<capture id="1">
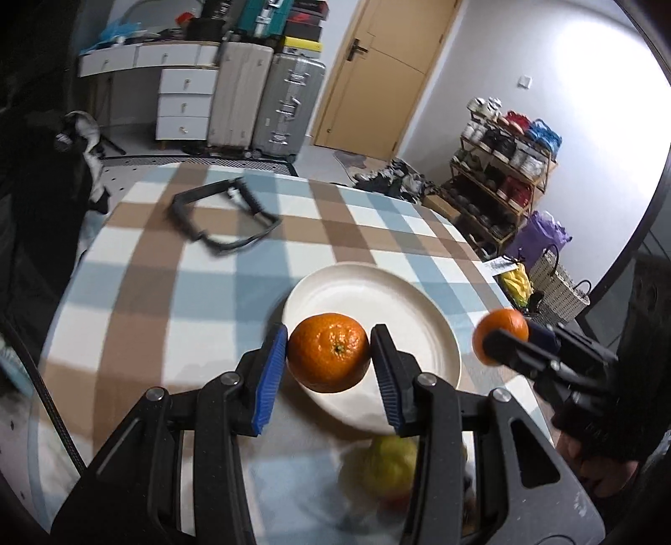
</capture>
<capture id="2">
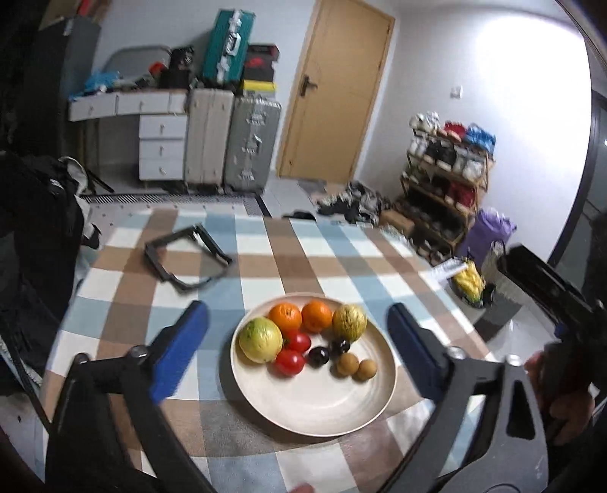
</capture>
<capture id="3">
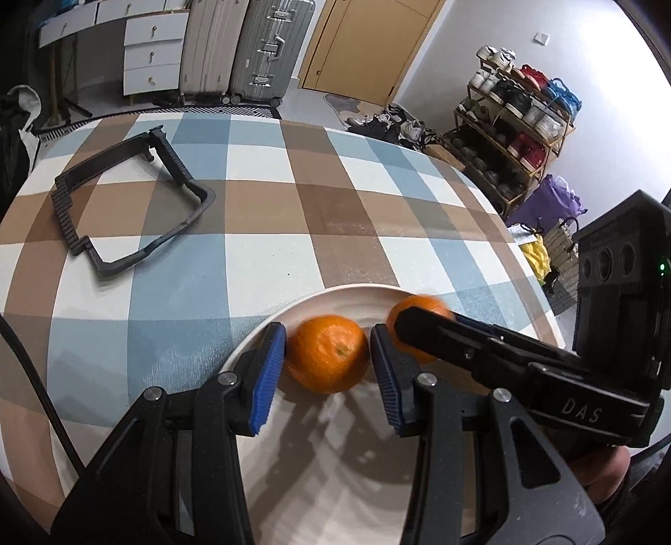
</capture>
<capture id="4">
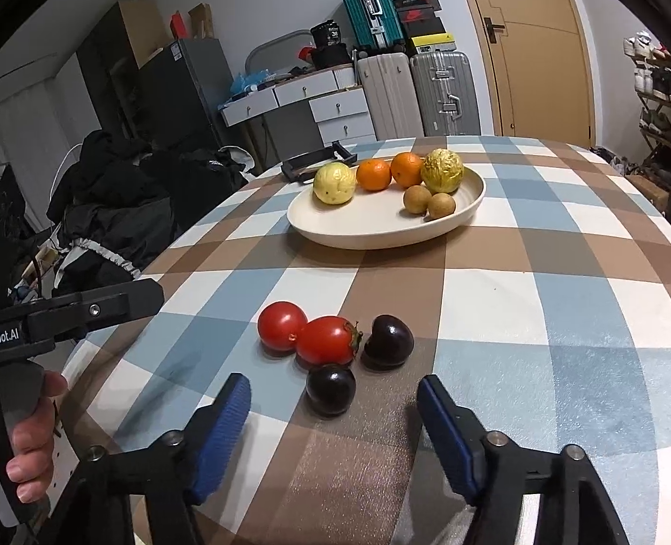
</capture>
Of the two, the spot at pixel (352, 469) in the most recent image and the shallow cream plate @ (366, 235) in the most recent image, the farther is the shallow cream plate @ (366, 235) in the most recent image.
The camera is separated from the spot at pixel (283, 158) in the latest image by 2.33 m.
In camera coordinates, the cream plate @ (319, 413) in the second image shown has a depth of 0.19 m.
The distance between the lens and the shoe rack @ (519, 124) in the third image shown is 1.00 m.
